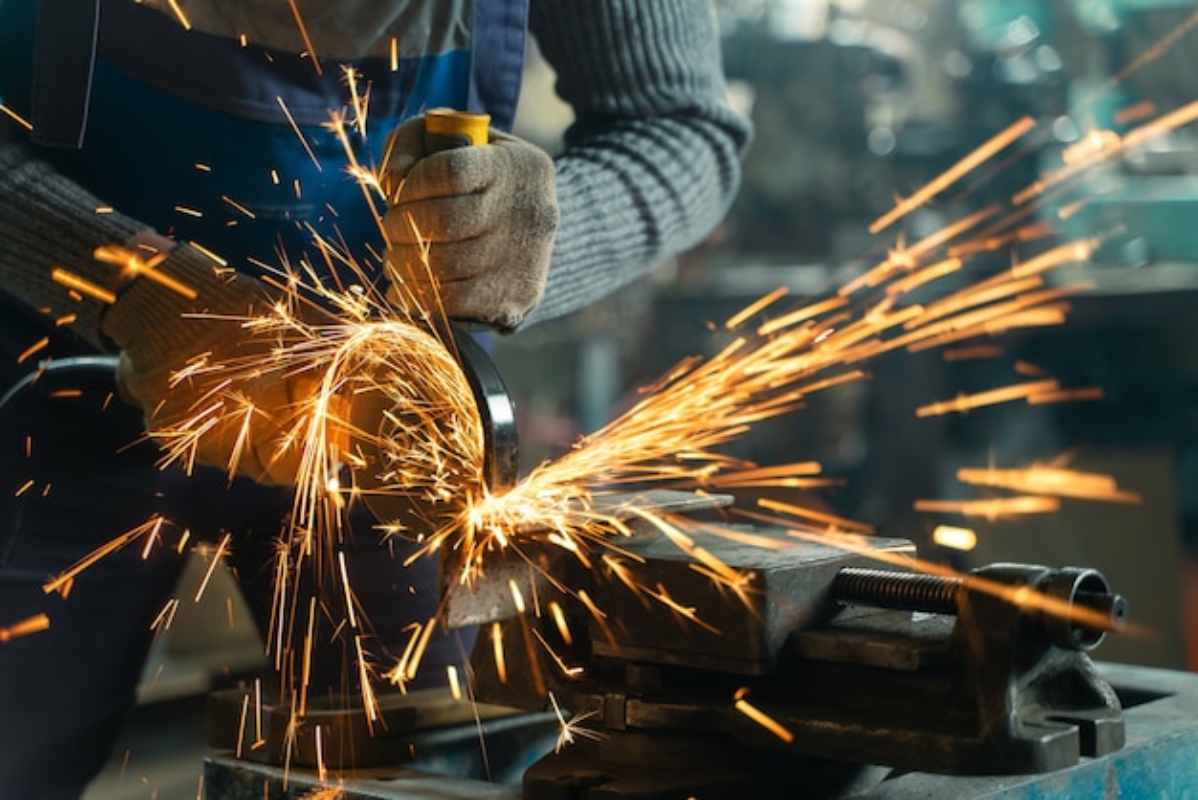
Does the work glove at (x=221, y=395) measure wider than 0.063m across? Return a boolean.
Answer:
True
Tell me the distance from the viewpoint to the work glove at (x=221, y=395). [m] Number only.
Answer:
1.45
